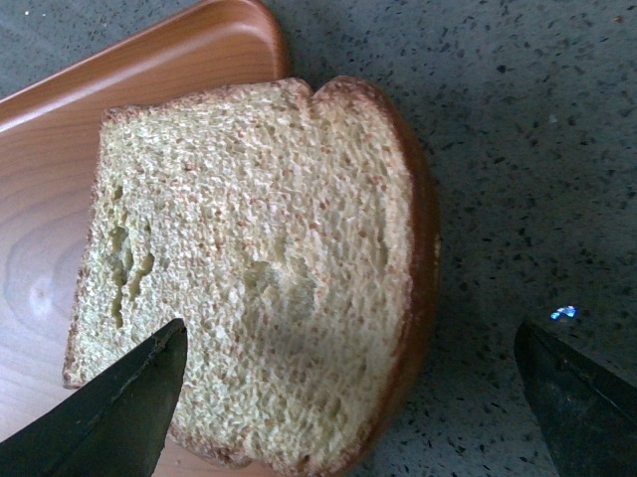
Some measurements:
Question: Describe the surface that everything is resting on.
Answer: A dark grey speckled surface

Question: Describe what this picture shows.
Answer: A slice of bread lies partly over the edge of a brown wood-grain tray on a dark speckled surface, with two dark gripper fingers at the bottom of the view.

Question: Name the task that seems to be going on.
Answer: Picking up or placing a bread slice

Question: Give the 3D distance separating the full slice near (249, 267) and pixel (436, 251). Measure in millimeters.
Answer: approx 50 mm

